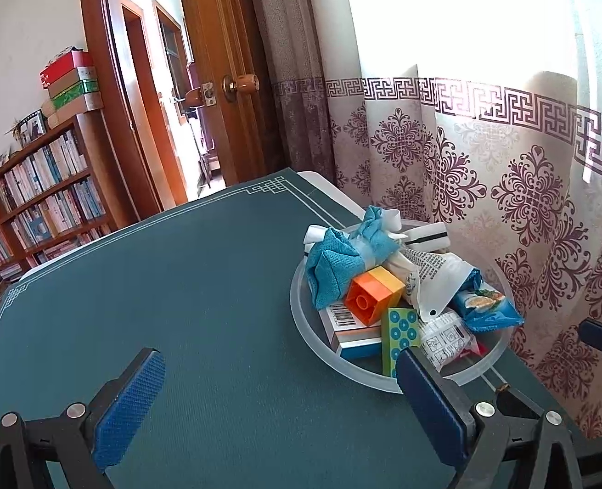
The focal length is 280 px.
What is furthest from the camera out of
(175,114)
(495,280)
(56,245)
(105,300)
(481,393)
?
(175,114)

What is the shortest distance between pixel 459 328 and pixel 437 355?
3.3cm

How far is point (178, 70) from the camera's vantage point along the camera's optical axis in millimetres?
2559

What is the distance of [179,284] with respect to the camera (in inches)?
13.81

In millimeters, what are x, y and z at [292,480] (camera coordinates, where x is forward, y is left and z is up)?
(151, 3, -168)

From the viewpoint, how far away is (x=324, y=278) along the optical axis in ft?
0.736

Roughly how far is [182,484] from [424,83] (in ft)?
1.955

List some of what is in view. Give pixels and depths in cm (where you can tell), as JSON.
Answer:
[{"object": "wooden door", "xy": [225, 82], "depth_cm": 57.4}, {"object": "teal cover", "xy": [198, 294], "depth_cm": 33.2}, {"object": "clear plastic bowl", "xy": [372, 376]}, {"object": "barcode box", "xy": [349, 326], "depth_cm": 22.6}, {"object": "orange block", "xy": [372, 294], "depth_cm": 21.8}]

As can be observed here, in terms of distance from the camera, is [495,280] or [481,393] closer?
[481,393]

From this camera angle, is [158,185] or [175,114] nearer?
[158,185]

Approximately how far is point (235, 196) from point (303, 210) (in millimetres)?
161

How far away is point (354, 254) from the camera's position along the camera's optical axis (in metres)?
0.227

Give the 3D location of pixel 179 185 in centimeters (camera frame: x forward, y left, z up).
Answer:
(236.5, 109.1, 55.4)

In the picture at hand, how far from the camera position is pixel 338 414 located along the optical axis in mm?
193

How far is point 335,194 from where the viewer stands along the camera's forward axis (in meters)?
0.504

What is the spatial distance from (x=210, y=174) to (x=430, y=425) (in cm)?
343.0

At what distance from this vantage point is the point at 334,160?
0.888m

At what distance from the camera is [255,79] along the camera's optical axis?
0.585 metres
